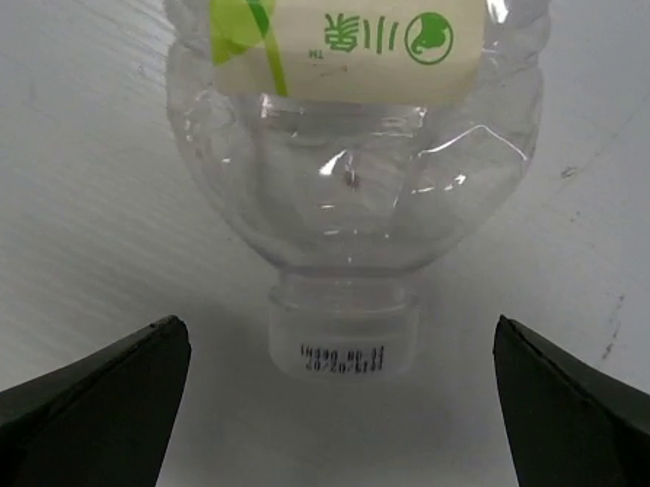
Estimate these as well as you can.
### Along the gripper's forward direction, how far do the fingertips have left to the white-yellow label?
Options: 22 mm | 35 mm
22 mm

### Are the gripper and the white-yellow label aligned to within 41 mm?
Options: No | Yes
No

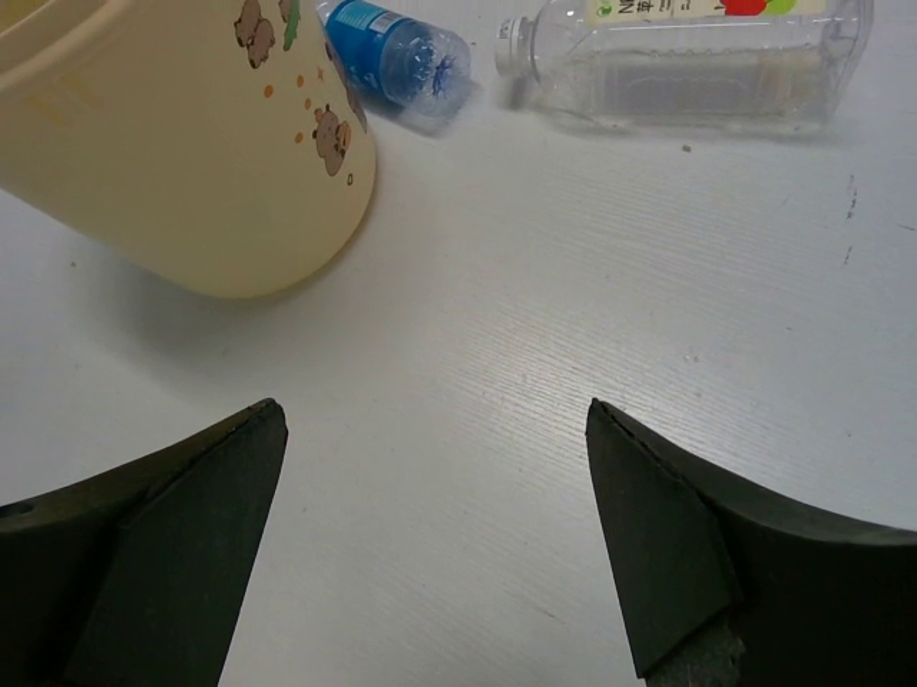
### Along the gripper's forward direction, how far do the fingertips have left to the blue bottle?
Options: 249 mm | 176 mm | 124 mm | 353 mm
353 mm

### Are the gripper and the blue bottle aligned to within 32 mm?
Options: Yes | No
No

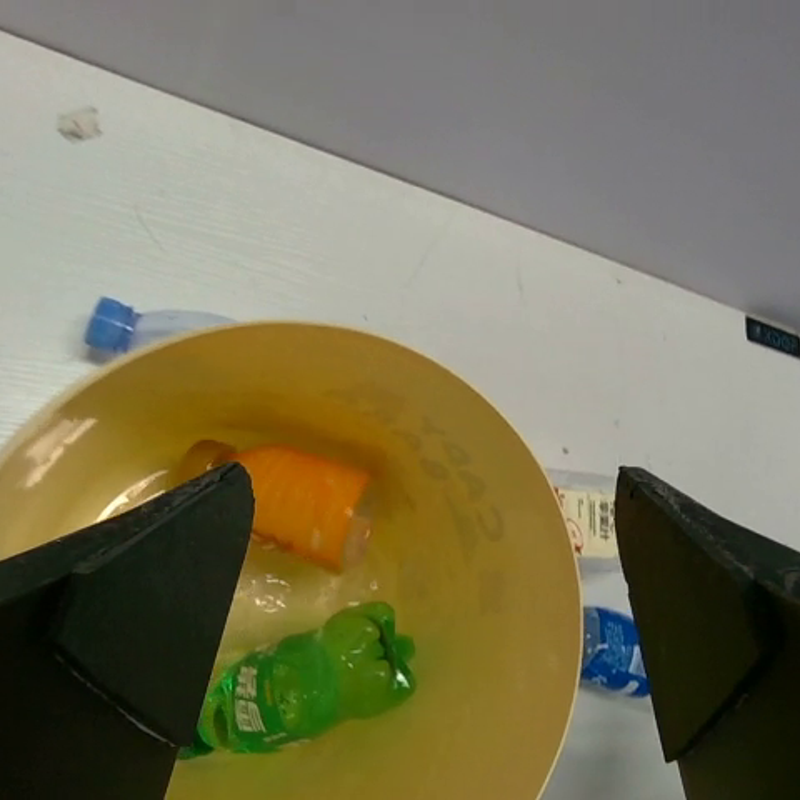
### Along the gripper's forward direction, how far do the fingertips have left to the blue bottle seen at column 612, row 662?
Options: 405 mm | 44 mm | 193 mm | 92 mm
92 mm

